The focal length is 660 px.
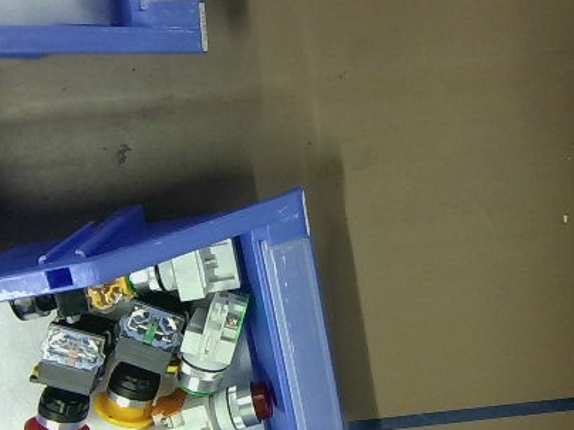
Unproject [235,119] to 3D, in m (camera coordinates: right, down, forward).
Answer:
(-0.032, -0.059, 0.412)

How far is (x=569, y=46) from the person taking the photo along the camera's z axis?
398 millimetres

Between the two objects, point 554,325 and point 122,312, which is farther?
point 554,325

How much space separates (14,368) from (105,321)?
83 millimetres

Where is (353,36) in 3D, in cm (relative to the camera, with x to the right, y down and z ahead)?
(4.0, -10.8, 40.0)

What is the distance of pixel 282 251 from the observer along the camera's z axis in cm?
35.1

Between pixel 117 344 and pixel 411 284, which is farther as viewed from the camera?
pixel 411 284

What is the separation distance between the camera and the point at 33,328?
414mm

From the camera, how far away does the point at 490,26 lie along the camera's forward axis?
1.301 ft

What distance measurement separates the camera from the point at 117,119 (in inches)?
16.28

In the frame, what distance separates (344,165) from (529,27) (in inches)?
5.51

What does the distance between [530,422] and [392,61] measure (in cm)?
27.1

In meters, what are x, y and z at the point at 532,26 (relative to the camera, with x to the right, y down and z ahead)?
(0.149, -0.115, 0.396)

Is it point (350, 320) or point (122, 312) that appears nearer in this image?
point (122, 312)

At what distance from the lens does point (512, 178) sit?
0.416 meters

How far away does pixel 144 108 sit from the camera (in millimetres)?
412

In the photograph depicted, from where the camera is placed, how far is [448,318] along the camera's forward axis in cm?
43.8

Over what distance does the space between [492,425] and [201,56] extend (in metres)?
0.320

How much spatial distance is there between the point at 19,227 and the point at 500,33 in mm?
325

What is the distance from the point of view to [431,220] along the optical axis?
1.390 ft

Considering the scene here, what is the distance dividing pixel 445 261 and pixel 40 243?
0.263 metres
